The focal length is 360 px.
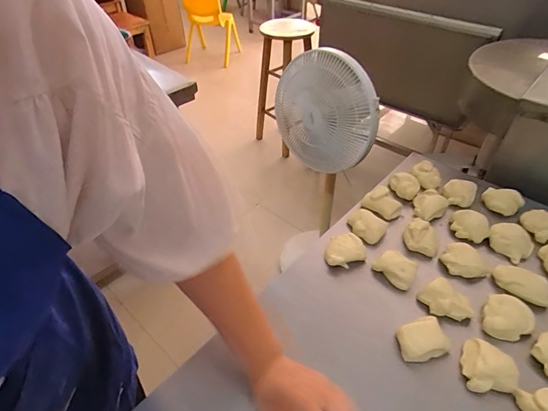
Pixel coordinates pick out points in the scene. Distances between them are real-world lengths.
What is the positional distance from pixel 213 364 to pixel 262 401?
0.152 m

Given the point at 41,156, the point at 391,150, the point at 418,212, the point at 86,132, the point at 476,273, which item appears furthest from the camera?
the point at 391,150

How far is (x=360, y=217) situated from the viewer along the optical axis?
0.670m

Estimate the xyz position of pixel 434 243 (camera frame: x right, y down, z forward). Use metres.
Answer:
(0.279, 0.067, 0.627)

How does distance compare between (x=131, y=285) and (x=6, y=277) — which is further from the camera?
(x=131, y=285)

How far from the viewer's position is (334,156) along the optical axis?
103.3cm

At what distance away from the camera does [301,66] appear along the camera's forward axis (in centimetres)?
104.5

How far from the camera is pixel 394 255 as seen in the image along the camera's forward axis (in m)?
0.593

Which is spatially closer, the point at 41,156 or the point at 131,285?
the point at 41,156

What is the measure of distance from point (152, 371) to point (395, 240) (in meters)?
1.059

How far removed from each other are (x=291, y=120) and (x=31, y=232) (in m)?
0.954

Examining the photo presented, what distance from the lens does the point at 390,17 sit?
4.535ft

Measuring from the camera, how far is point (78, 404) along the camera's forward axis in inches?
18.24

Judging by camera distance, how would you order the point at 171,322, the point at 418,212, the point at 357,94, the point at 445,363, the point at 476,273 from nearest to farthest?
the point at 445,363
the point at 476,273
the point at 418,212
the point at 357,94
the point at 171,322

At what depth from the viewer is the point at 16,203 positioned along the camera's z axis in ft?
0.680

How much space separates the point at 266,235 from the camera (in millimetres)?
1689

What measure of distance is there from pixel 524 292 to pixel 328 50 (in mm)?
716

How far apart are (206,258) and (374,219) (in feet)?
1.247

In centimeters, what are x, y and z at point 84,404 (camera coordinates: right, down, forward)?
(-25.0, 26.3, 47.6)

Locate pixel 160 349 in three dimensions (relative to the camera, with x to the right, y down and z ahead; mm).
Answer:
(-415, 528, 1321)

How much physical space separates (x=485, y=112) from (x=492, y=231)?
472mm

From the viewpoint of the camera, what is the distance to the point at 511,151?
797 mm

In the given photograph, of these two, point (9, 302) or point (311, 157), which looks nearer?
point (9, 302)
